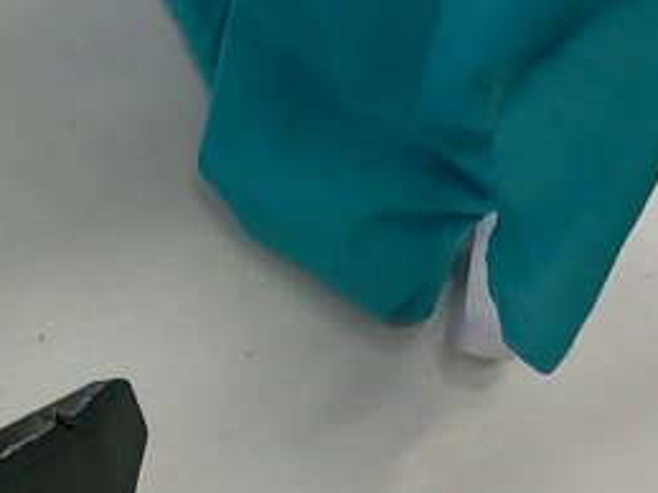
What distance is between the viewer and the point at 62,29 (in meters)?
0.551

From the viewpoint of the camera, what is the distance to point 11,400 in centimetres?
45.4

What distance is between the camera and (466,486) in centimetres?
47.8

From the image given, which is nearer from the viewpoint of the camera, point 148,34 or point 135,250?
point 135,250

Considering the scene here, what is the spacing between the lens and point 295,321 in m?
0.501

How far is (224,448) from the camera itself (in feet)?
1.518

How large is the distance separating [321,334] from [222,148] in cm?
10.3

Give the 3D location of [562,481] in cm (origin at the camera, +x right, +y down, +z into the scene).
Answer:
(11.8, 11.9, 48.9)

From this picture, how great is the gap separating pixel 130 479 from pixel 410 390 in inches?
13.87

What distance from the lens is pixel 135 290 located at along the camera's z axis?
490 mm

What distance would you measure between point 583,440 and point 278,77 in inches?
9.35

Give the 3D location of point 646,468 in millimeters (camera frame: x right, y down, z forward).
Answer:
(166, 116, 502)

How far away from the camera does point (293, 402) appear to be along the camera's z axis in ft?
1.576

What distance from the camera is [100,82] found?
0.541m

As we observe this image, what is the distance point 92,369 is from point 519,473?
210 mm
